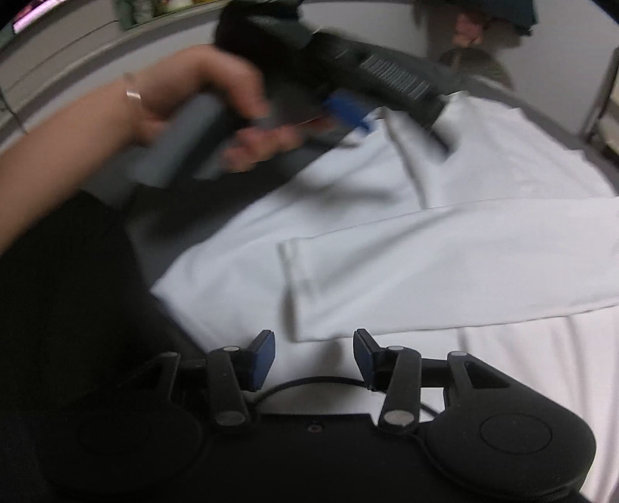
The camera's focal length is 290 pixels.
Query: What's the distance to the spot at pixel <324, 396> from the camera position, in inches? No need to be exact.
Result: 7 inches
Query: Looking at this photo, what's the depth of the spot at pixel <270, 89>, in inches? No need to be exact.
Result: 6 inches
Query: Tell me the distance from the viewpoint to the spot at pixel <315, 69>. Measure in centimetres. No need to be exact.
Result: 13 centimetres
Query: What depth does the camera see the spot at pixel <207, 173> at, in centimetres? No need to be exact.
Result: 17 centimetres
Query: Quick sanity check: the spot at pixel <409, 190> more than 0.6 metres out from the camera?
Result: No
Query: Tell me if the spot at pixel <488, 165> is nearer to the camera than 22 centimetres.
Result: No
